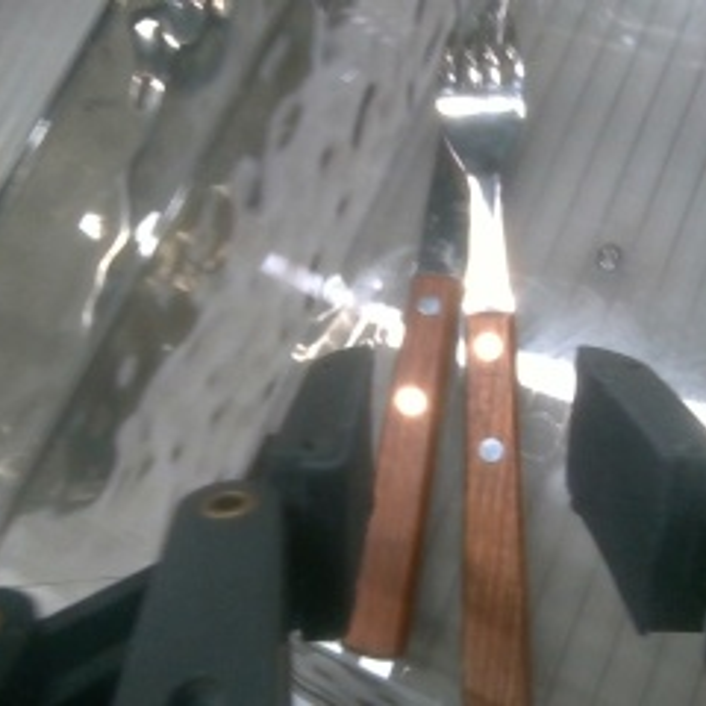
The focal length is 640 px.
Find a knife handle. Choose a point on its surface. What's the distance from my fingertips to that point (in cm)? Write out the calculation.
Where the fingertips would meet: at (464, 390), depth ≈ 11.2 cm
Knife handle: at (386, 583), depth ≈ 14.8 cm
Ahead = object depth - fingertip depth = 14.8 - 11.2 = 3.6 cm
Right of the fingertips ≈ -1.5 cm
Down from the fingertips ≈ 4.7 cm
Distance = sqrt(ahead^2 + right^2 + down^2) = sqrt(3.6^2 + (-1.5)^2 + 4.7^2) = 6.1 cm
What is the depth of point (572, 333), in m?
0.180
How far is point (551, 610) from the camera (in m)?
0.163
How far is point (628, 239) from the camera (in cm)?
18.5
